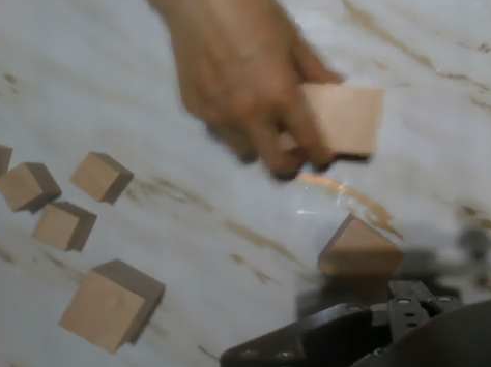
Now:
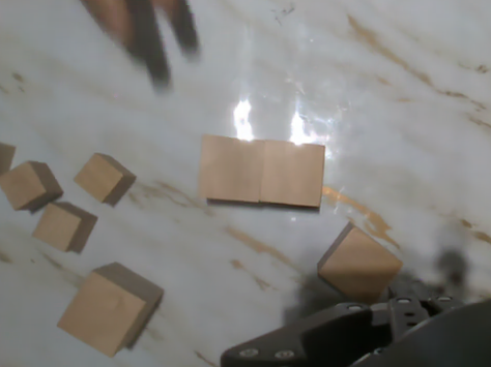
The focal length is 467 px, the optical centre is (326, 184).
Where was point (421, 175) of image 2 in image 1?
[422, 162]
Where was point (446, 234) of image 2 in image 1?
[451, 222]
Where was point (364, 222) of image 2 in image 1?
[365, 213]
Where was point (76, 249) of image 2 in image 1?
[77, 247]
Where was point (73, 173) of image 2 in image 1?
[69, 172]
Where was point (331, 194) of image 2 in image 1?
[332, 186]
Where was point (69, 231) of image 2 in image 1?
[68, 230]
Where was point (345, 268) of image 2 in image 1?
[345, 261]
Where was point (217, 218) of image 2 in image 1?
[215, 213]
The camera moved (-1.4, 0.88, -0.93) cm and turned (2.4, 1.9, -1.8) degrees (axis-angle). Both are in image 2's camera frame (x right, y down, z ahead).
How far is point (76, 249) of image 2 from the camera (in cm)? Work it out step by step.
Match in image 1: (77, 247)
Lens distortion: small
With the camera's turn undone = (77, 247) rotated by (-2.4, -1.9, 1.8) degrees = (53, 260)
Disparity in x = 53 - 76 = -23 px
Pixels from centre = 53 - 326 = -273 px
Depth = (focal length * move right - pixels from centre * move ahead) / disparity = (467 * (-1.4) - (-273) * (-0.93)) / (-23) = (-653.8 - 253.89) / (-23) = -907.69 / (-23) = 39.5 cm
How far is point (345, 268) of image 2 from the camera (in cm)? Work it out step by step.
Match in image 1: (345, 261)
Lens distortion: small
With the camera's turn undone = (345, 261) rotated by (-2.4, -1.9, 1.8) degrees = (327, 282)
Disparity in x = 327 - 345 = -18 px
Pixels from centre = 327 - 326 = 1 px
Depth = (focal length * move right - pixels from centre * move ahead) / disparity = (467 * (-1.4) - 1 * (-0.93)) / (-18) = (-653.8 - (-0.93)) / (-18) = -652.87 / (-18) = 36.3 cm
